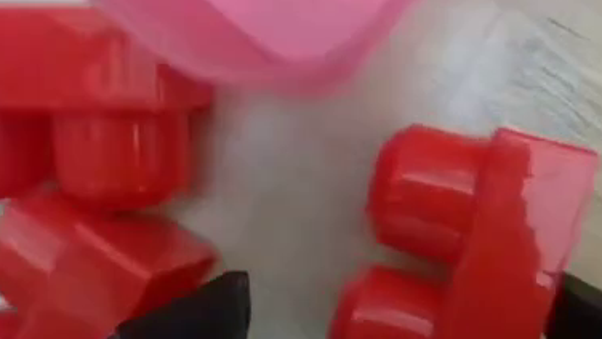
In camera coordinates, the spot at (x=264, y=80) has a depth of 126 mm.
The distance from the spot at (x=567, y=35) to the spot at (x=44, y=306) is 128 mm.
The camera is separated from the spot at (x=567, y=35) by 120 mm.
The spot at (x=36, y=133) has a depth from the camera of 114 mm.
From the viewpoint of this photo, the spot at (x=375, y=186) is 102 mm away.
